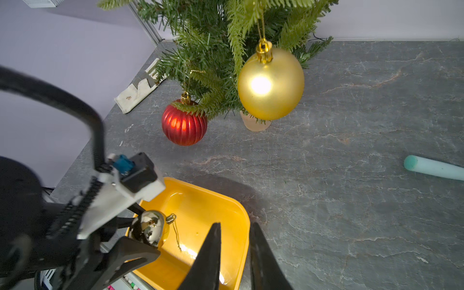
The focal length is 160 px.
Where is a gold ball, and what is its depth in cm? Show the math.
Position in the image: (271, 83)
Edges: (238, 95), (303, 74)
Size in pixels = √((303 − 238)² + (95 − 74)²) = 68 px
Real size ≈ 5.5 cm
Distance = focal length × real size / size in pixels = 160 × 5.5 / 68 = 12.9 cm
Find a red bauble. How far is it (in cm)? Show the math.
Position in the image: (184, 127)
Edges: (161, 120), (204, 134)
Size in pixels = √((204 − 161)² + (134 − 120)²) = 45 px
Real size ≈ 5.4 cm
Distance = focal length × real size / size in pixels = 160 × 5.4 / 45 = 19.2 cm
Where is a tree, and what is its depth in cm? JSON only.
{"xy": [213, 26], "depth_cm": 19.4}
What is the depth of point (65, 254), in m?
0.156
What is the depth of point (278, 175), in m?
0.358
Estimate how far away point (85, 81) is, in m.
0.593
